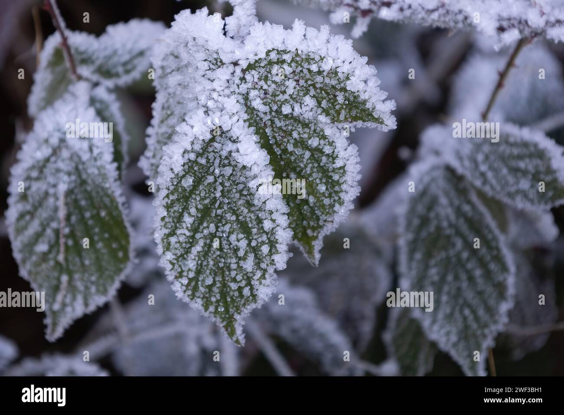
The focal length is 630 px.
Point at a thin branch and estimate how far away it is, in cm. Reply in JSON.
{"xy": [505, 74], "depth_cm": 15.5}
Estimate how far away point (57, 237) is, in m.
0.144
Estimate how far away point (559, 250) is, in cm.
21.9
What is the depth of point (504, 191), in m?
0.158
